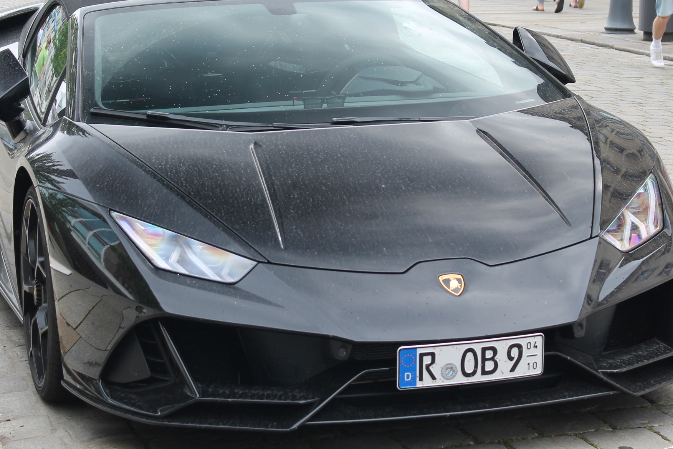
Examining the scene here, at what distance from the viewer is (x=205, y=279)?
124 inches

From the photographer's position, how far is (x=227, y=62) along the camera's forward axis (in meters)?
4.16

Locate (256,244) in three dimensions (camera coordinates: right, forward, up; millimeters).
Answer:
(-219, 3219, -55)

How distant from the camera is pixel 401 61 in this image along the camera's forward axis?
437cm

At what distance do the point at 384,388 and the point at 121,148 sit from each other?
1.12 meters

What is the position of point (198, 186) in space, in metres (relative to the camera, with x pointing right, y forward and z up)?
(-0.40, 3.41, 0.11)

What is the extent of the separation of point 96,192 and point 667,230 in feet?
5.63

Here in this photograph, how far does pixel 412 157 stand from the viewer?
3.64m

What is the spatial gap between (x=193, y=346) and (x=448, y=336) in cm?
68

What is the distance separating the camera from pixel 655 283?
3.39 metres

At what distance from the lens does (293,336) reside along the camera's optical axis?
3093mm

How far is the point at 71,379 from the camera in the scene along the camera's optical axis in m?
3.45

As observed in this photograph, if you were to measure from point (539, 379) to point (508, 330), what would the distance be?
249 millimetres

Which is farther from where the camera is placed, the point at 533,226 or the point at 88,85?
the point at 88,85

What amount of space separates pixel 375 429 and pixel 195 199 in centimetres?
87

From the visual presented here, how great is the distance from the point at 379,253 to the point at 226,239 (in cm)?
42

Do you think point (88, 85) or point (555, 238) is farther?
point (88, 85)

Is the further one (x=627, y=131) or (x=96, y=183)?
(x=627, y=131)

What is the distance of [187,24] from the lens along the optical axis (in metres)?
4.30

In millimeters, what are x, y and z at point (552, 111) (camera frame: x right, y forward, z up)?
(758, 4139, 395)

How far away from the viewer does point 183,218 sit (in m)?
3.28
